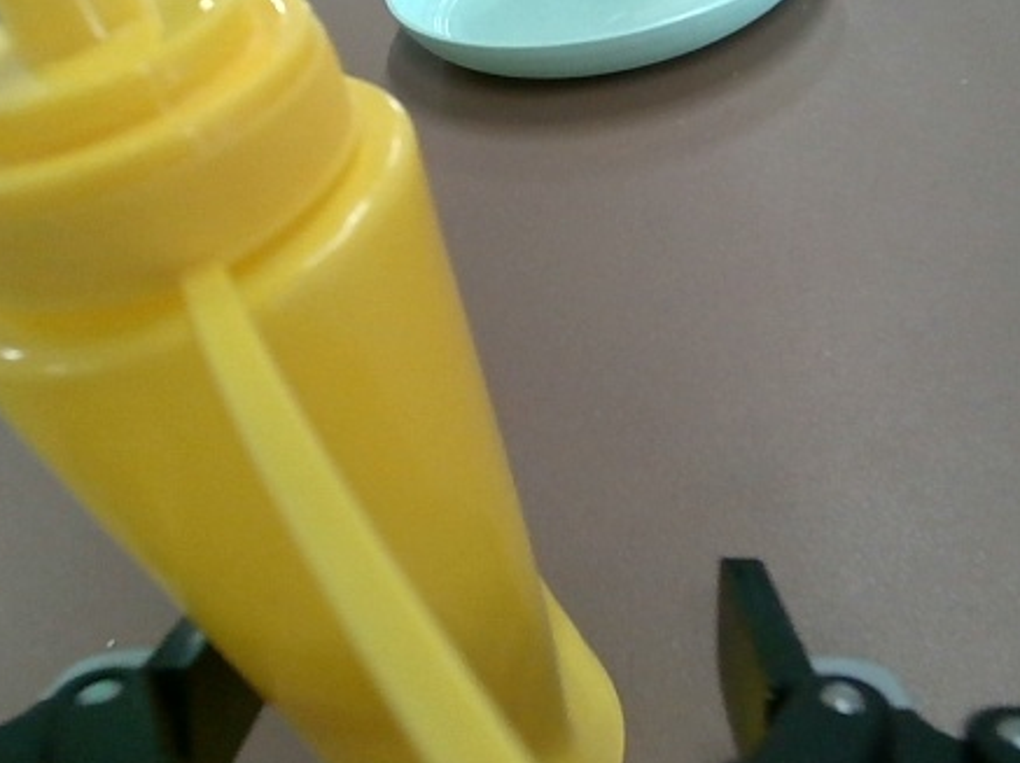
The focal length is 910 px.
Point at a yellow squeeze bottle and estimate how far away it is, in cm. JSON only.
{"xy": [199, 290], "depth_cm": 6.7}
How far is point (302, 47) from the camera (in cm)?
7.3
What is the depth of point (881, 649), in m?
0.17
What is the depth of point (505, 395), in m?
0.24
